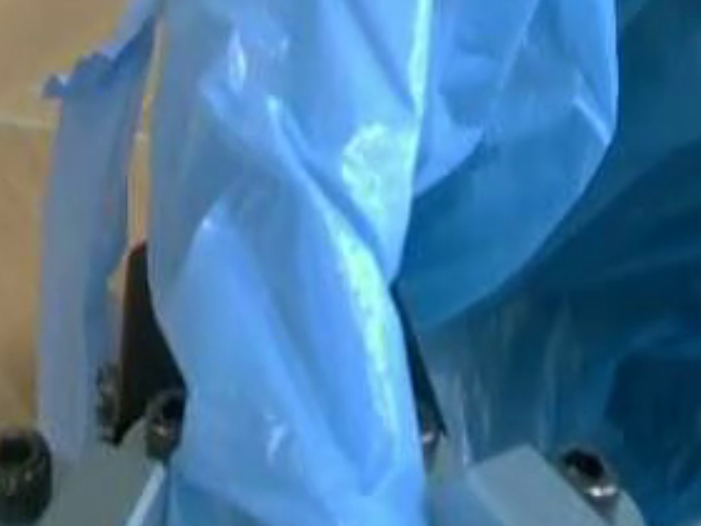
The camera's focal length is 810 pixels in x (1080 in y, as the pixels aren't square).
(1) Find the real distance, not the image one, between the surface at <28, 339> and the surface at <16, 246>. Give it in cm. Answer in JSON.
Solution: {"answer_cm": 5}
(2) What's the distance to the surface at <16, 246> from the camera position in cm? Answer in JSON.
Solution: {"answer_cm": 47}
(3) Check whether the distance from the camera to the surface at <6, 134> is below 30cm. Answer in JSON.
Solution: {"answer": false}
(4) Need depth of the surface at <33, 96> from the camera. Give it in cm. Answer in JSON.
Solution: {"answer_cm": 51}
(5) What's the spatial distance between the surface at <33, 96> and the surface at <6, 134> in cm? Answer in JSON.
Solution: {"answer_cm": 3}
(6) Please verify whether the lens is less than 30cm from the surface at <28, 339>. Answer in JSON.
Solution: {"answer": false}
